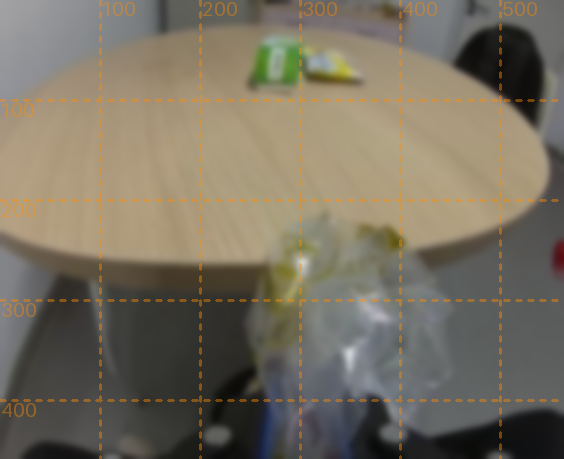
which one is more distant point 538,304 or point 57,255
Point 538,304
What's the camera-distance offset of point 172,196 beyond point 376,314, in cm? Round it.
About 12 centimetres
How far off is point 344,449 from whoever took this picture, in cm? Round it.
About 7 centimetres
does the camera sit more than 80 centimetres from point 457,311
Yes
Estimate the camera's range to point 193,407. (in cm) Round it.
About 78 centimetres
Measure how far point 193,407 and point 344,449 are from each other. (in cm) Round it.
About 85 centimetres
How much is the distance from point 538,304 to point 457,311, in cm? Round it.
About 43 centimetres
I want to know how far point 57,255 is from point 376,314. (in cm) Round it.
About 18 centimetres
